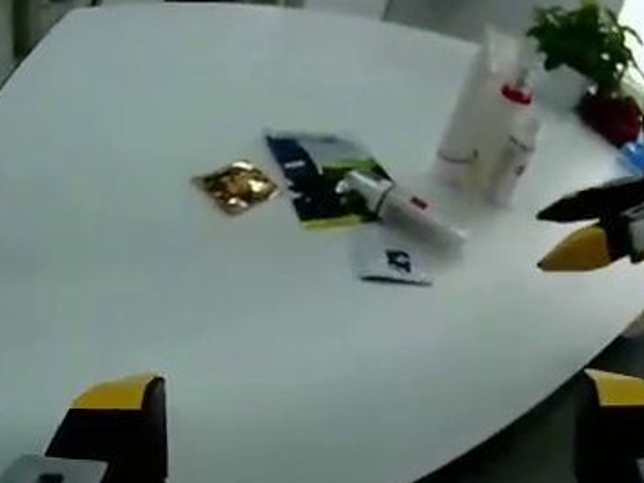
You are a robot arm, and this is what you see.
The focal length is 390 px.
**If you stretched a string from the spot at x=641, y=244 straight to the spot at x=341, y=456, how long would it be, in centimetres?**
22.2 centimetres

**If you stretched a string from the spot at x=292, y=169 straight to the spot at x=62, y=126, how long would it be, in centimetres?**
28.7 centimetres

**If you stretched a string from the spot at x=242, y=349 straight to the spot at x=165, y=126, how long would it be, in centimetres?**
28.6 centimetres

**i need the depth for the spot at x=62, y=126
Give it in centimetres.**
36.1 centimetres

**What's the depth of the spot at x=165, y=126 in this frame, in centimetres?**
39.8 centimetres

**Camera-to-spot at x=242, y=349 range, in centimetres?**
23.3 centimetres

